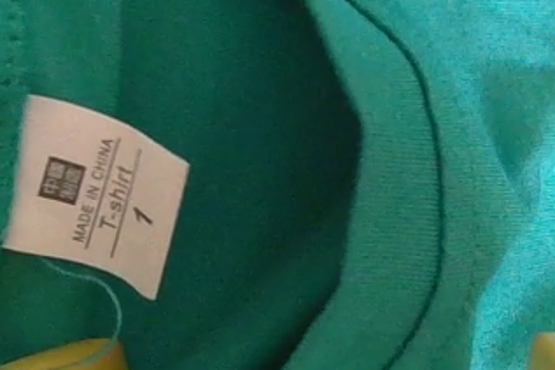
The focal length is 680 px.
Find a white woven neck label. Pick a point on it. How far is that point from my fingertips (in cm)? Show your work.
Where the fingertips would meet: at (327, 366), depth ≈ 9.4 cm
White woven neck label: at (91, 195), depth ≈ 8.5 cm
Ahead = object depth - fingertip depth = 8.5 - 9.4 = -0.9 cm
Right of the fingertips ≈ -3.0 cm
Down from the fingertips ≈ -2.5 cm
Distance = √(ahead² + right² + down²) = √((-0.9)² + (-3.0)² + (-2.5)²) = 4.0 cm
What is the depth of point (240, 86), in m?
0.10
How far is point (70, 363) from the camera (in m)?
0.08
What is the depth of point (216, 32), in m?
0.09
